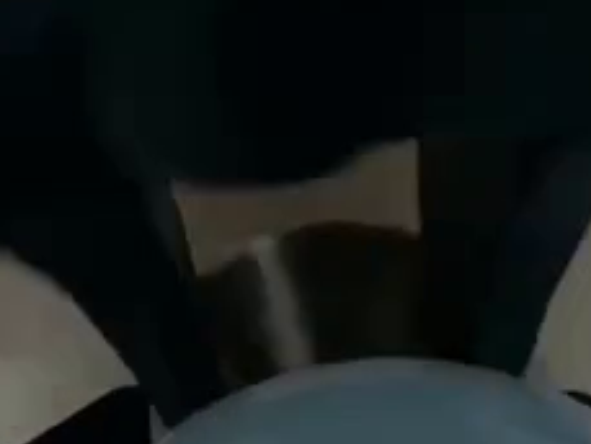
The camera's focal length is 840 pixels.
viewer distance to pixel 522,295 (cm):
11.3
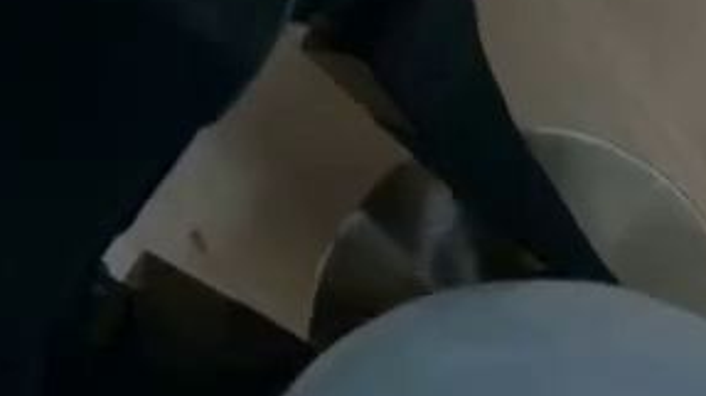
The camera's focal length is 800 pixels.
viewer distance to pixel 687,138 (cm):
18.6
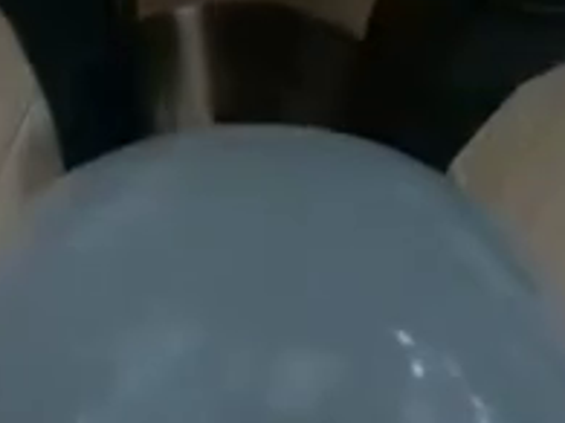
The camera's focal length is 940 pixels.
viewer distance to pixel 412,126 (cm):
16.4
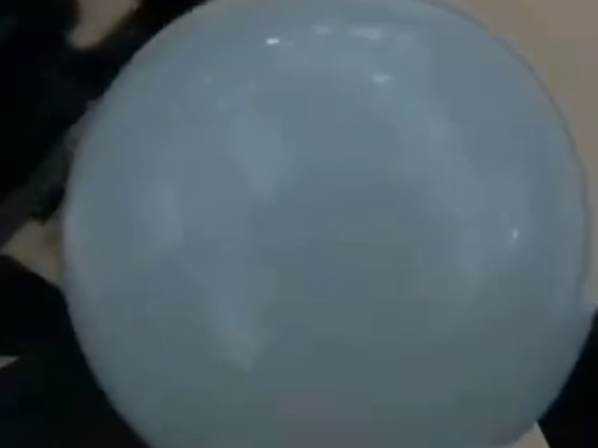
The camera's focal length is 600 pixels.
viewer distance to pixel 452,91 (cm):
7.0
